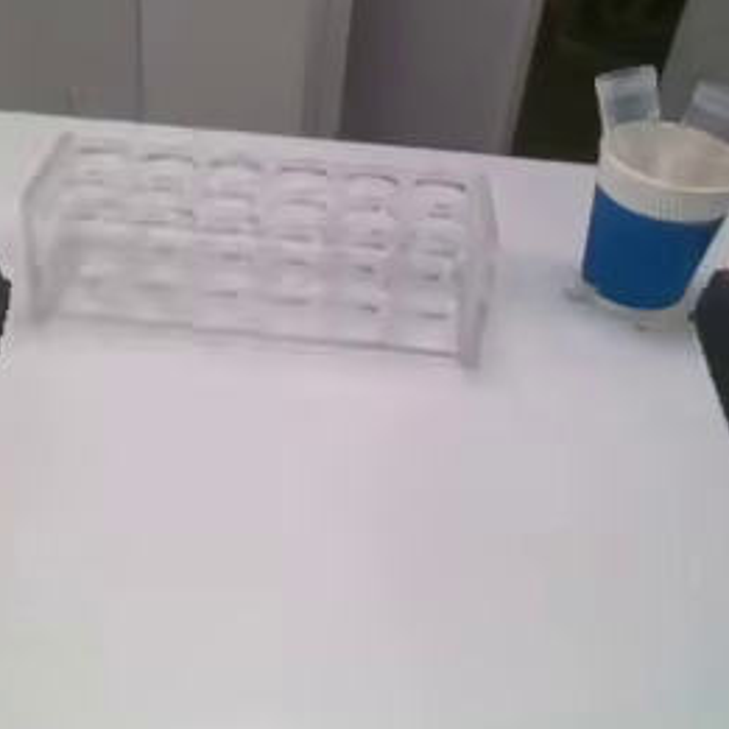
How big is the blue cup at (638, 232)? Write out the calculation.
True size ≈ 10.3 cm
Opposite edges: (605, 300), (690, 130)
Size in pixels = √((690 − 605)² + (300 − 130)²) = 190 px
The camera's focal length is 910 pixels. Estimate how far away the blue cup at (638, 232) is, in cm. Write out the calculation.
Distance from the camera = focal length × true size ÷ size in pixels = 910 × 10.3 ÷ 190 = 49.3 cm
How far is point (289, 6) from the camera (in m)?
1.149
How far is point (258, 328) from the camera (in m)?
0.488
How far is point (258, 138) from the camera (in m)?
0.670
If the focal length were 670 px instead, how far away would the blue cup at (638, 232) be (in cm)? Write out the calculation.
Distance from the camera = focal length × true size ÷ size in pixels = 670 × 10.3 ÷ 190 = 36.3 cm
